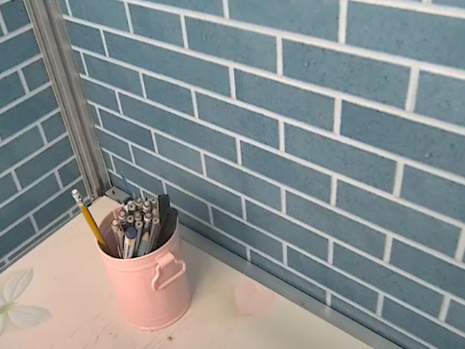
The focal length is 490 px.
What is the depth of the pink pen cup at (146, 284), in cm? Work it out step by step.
Actual size ≈ 8.3 cm
Opposite edges: (116, 295), (185, 271)
Apparent size = sqrt((185 - 116)^2 + (295 - 271)^2) = 73 px
Depth = focal length * actual size / apparent size = 490 * 8.3 / 73 = 55.7 cm
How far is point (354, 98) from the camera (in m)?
0.424
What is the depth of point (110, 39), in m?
0.627
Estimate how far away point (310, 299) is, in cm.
60.8
